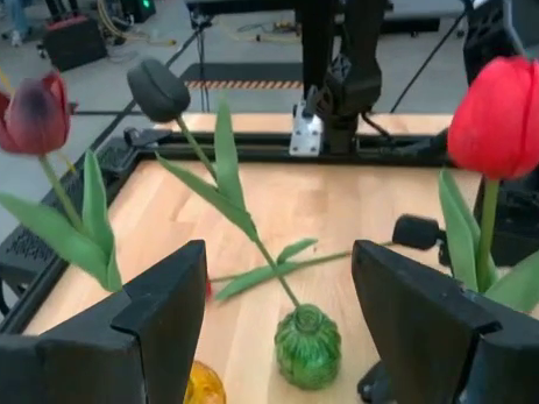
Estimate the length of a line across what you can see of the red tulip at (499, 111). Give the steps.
True size: about 4.6 cm
Endpoints: (493, 178), (505, 58)
Size in the image = sqrt((505 - 493)^2 + (178 - 58)^2) = 121 px
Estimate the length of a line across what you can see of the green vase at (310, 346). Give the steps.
True size: about 5.9 cm
Endpoints: (276, 346), (339, 346)
Size in the image = 339 - 276 = 63 px
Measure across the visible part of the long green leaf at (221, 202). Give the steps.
True size: about 8.2 cm
Endpoints: (174, 164), (255, 230)
Size in the image = sqrt((255 - 174)^2 + (230 - 164)^2) = 104 px
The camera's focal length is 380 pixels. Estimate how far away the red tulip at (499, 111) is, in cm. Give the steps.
Distance from the camera = focal length * true size / size in the image = 380 * 4.6 / 121 = 14.4 cm
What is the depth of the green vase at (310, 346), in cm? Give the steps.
Distance from the camera = focal length * true size / size in the image = 380 * 5.9 / 63 = 35.6 cm
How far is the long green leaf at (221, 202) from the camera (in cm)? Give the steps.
Distance from the camera = focal length * true size / size in the image = 380 * 8.2 / 104 = 30.0 cm
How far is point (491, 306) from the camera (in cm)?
6.6
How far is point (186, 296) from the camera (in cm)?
8.2
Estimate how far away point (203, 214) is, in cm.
57.9
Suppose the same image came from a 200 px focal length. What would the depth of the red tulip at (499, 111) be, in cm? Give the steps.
Distance from the camera = focal length * true size / size in the image = 200 * 4.6 / 121 = 7.6 cm
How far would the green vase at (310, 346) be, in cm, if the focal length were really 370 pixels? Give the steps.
Distance from the camera = focal length * true size / size in the image = 370 * 5.9 / 63 = 34.7 cm
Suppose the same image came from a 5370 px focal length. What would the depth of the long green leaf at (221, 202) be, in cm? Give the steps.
Distance from the camera = focal length * true size / size in the image = 5370 * 8.2 / 104 = 423.4 cm
